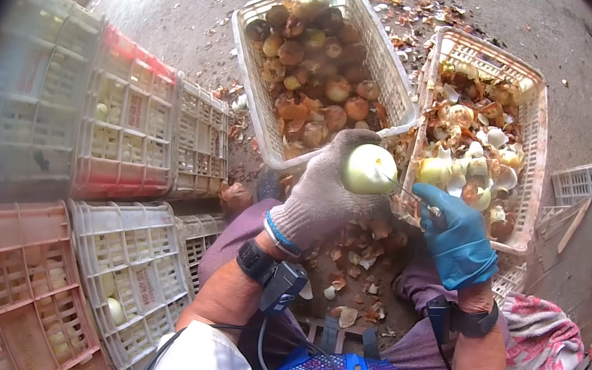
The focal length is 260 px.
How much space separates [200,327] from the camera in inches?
9.51

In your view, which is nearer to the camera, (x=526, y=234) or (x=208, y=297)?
(x=208, y=297)

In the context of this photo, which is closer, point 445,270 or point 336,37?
point 445,270

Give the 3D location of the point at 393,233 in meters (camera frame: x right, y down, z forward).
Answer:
(0.286, 0.142, 0.706)

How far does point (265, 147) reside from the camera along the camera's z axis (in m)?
0.541

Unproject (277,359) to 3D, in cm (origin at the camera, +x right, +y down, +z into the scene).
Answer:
(-4.3, 28.5, 35.2)

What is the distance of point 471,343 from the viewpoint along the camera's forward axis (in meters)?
0.219

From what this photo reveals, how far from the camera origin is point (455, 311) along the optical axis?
0.808ft

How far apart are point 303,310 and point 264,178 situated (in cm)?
43.5

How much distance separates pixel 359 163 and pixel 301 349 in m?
0.312

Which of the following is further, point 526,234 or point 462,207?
point 526,234

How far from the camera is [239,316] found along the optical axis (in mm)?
291

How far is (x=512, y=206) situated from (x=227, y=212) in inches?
32.31

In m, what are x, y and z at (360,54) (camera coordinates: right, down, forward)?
(0.171, -0.386, 0.659)

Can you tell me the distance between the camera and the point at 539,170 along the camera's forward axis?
409 mm

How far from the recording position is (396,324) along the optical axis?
2.222ft

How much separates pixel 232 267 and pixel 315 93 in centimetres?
59.2

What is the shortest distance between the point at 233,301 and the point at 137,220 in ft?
0.971

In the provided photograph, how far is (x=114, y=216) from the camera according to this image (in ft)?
1.262

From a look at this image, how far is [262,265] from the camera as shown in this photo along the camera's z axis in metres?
0.290

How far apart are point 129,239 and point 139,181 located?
0.118m

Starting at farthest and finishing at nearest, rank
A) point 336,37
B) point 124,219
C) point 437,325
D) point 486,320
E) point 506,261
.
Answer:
1. point 336,37
2. point 506,261
3. point 124,219
4. point 437,325
5. point 486,320

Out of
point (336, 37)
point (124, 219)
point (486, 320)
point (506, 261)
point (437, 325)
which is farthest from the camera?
point (336, 37)
